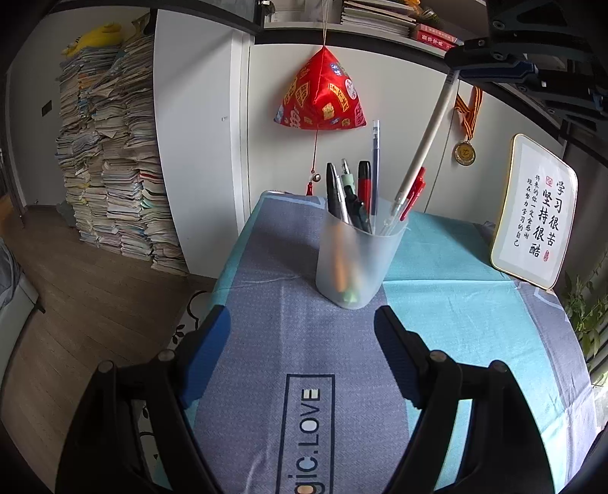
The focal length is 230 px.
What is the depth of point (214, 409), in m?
0.138
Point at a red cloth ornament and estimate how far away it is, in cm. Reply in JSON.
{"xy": [322, 98], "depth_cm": 33.7}
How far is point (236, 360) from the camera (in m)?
0.175
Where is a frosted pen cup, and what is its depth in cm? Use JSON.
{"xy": [355, 259], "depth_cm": 19.1}
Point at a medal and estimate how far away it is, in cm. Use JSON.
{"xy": [463, 149], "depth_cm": 48.0}
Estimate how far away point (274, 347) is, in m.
0.189
